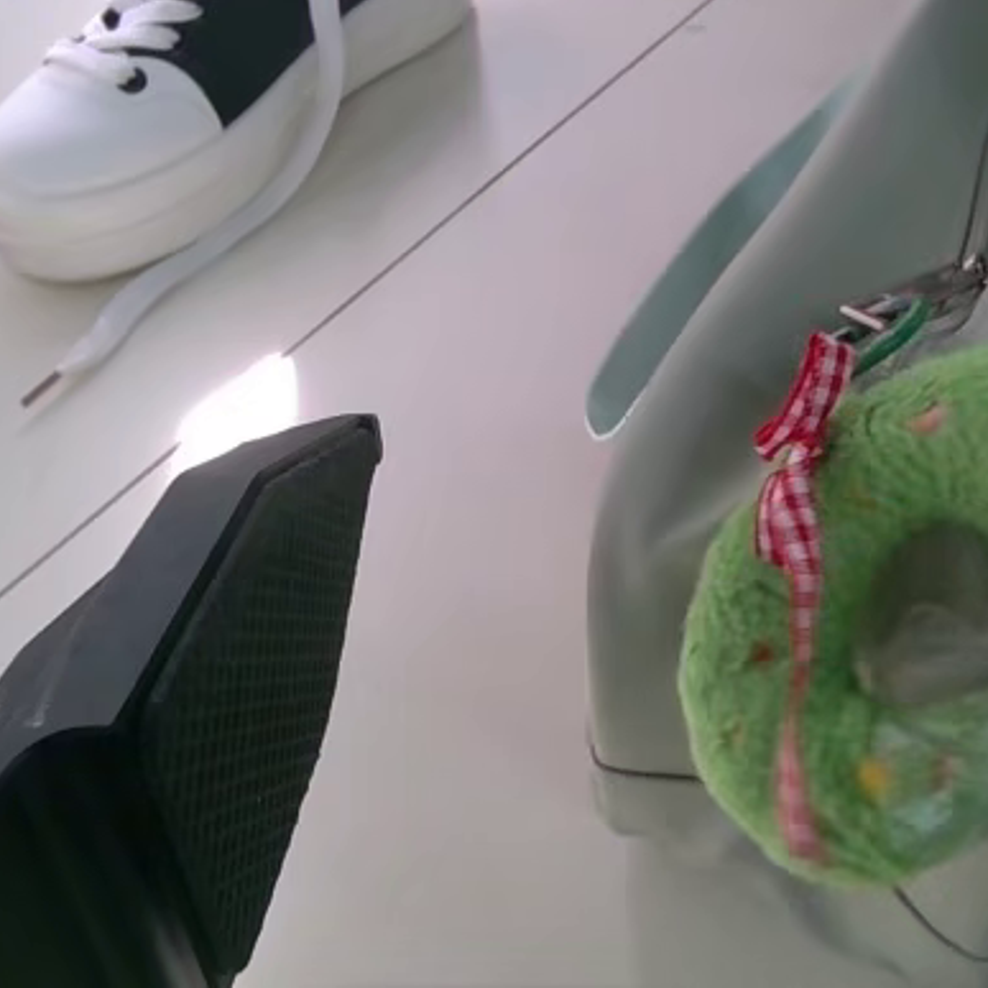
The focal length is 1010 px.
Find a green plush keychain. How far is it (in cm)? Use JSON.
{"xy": [950, 705], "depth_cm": 12.2}
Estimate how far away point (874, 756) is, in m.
0.121
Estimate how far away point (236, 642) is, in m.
0.068
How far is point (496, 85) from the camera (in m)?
0.459
